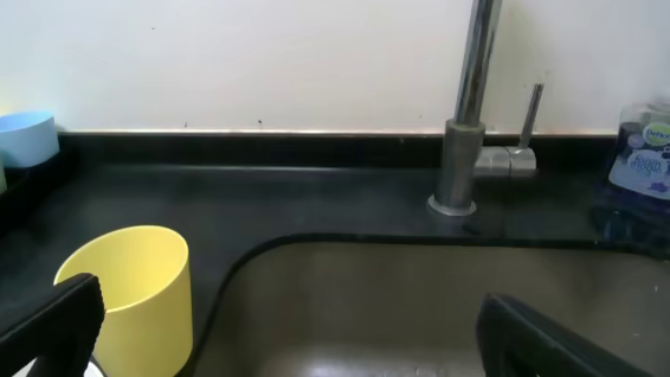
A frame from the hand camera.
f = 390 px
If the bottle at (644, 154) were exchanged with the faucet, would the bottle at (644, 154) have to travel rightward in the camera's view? no
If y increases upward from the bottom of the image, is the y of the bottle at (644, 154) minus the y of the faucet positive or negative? negative
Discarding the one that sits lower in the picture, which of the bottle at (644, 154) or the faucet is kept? the faucet
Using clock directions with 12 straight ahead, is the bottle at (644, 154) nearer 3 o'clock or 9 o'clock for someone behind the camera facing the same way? 3 o'clock
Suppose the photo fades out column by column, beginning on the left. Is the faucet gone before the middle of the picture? no
